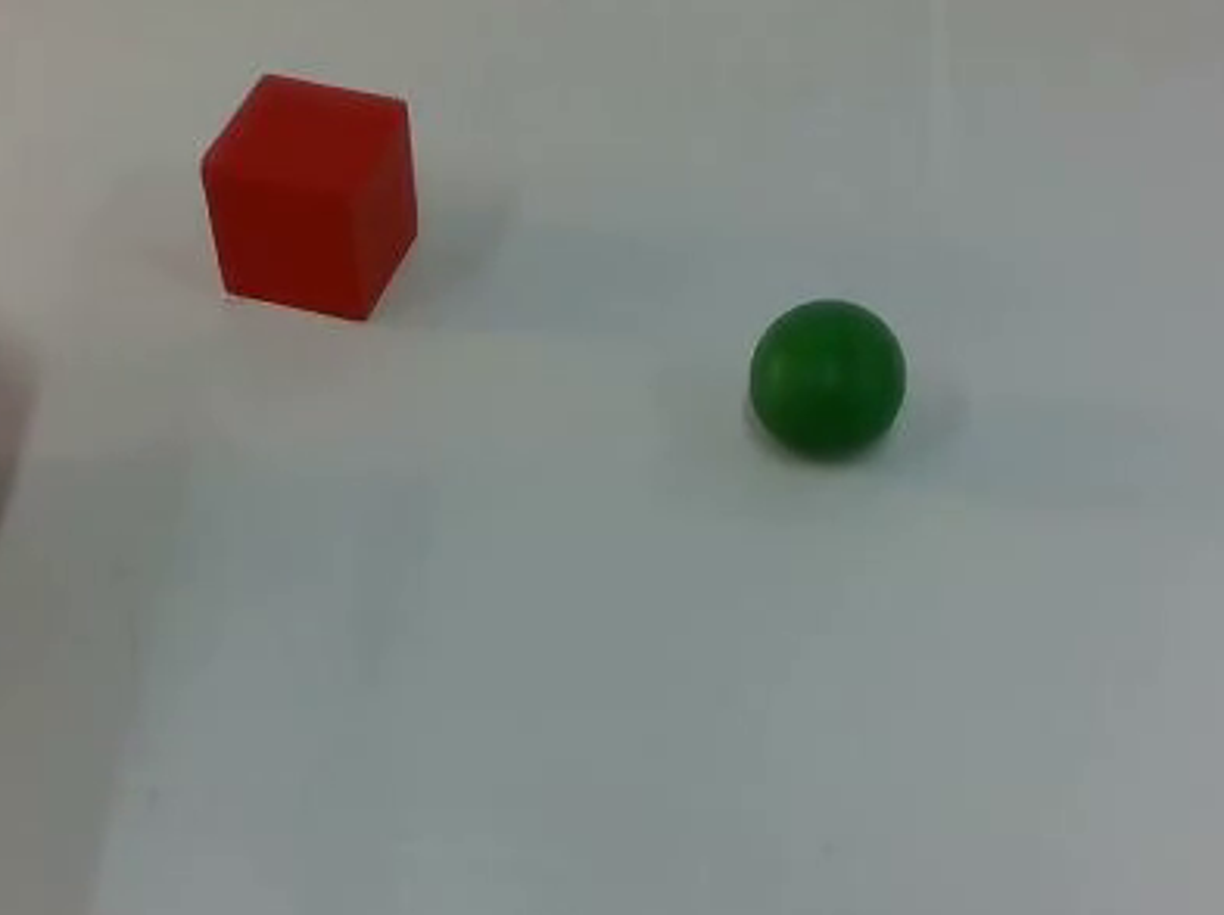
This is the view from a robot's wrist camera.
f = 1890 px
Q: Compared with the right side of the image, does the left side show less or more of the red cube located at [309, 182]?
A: more
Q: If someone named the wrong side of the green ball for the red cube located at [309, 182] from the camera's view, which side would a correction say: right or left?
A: left
